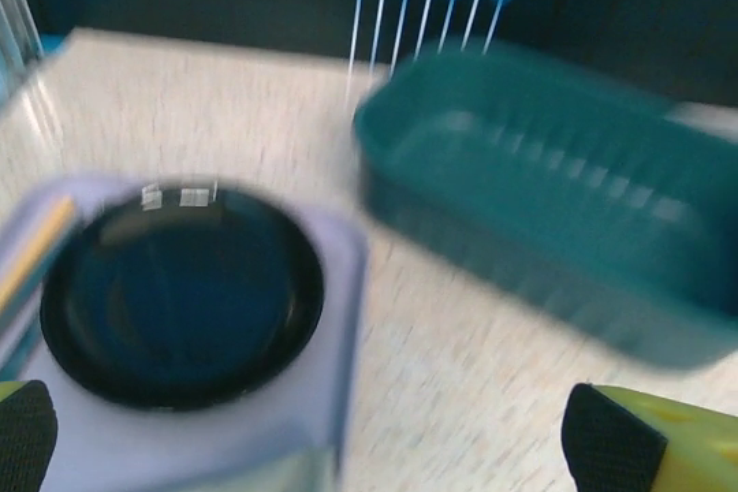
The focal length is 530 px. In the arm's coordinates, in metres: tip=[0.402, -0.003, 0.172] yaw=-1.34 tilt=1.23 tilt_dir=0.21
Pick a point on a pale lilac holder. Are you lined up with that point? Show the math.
Pale lilac holder: at (335, 340)
Going straight down, the gripper lands: below the picture
Offset right in the picture ≈ 0.023 m
Offset up in the picture ≈ 0.109 m
Picture right, in the arm's axes = (cos(yaw), sin(yaw)) = (cos(-1.34), sin(-1.34)) = (0.229, -0.973)
Picture up, in the arm's axes = (-sin(yaw), cos(yaw)) = (0.973, 0.229)
Move = offset right × picture right + offset up × picture up = 0.023 × (0.229, -0.973) + 0.109 × (0.973, 0.229) = (0.111, 0.003) m
Goal = tip + move = (0.402, -0.003) + (0.111, 0.003) = (0.513, 0.000) m
Distance to move = √(0.111² + 0.003²) = 0.111 m
Lined up (within 0.02 m)? 0.111 ≥ 0.02, so no
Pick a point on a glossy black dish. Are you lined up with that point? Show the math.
Glossy black dish: at (181, 294)
Going straight down, the gripper lands: below the picture
Offset right in the picture ≈ -0.061 m
Offset up in the picture ≈ 0.129 m
Picture right, in the arm's axes = (cos(yaw), sin(yaw)) = (cos(-1.34), sin(-1.34)) = (0.229, -0.973)
Picture up, in the arm's axes = (-sin(yaw), cos(yaw)) = (0.973, 0.229)
Move = offset right × picture right + offset up × picture up = -0.061 × (0.229, -0.973) + 0.129 × (0.973, 0.229) = (0.112, 0.089) m
Goal = tip + move = (0.402, -0.003) + (0.112, 0.089) = (0.514, 0.086) m
Distance to move = √(0.112² + 0.089²) = 0.143 m
Lined up (within 0.02 m)? 0.143 ≥ 0.02, so no
